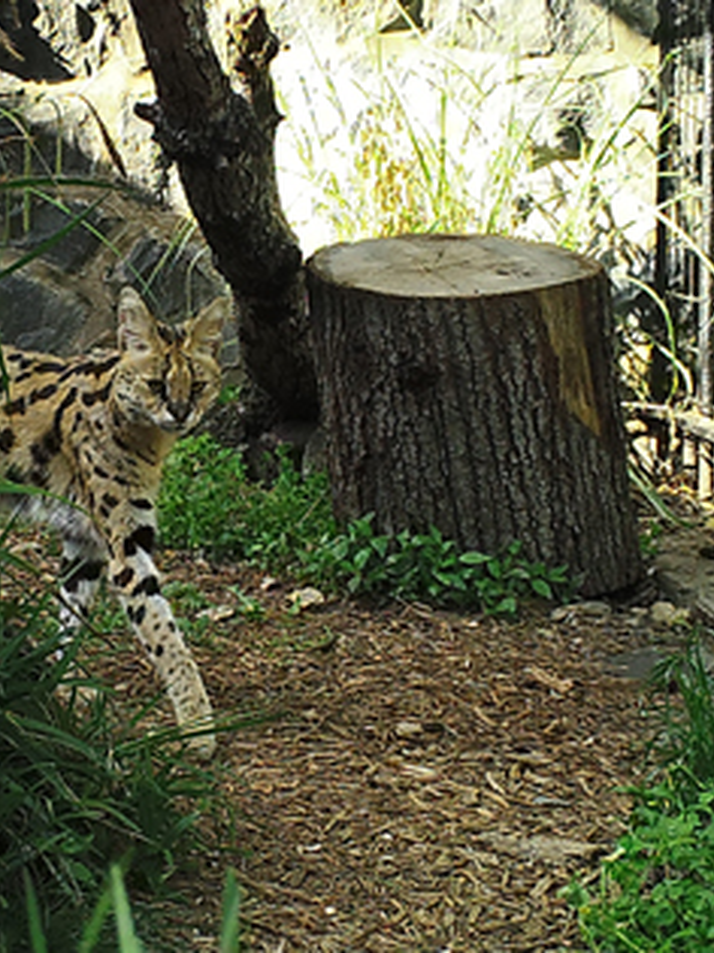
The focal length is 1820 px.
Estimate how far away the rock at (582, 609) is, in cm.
598.4
